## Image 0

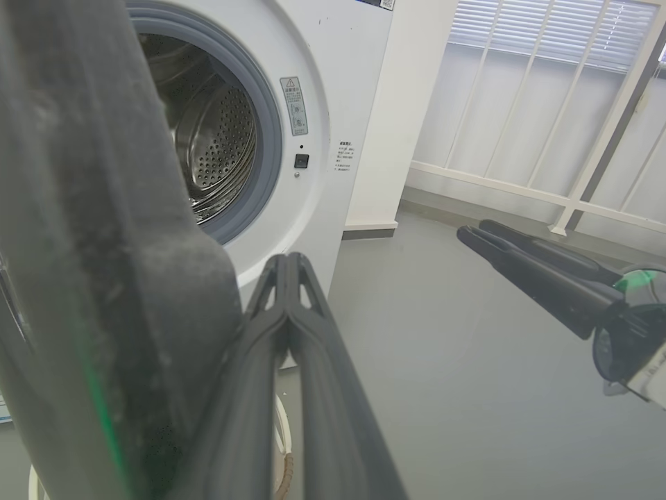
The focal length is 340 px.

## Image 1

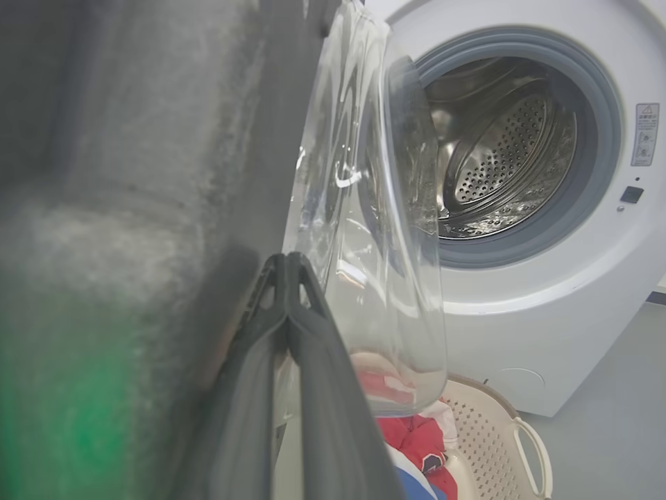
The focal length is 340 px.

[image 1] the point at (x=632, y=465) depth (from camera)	2 feet
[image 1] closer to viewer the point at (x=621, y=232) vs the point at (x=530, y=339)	the point at (x=621, y=232)
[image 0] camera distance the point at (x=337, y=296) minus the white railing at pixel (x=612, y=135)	-2 feet
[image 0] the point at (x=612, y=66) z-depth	5 feet
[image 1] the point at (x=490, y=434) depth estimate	2 feet
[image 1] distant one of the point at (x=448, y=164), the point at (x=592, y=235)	the point at (x=448, y=164)
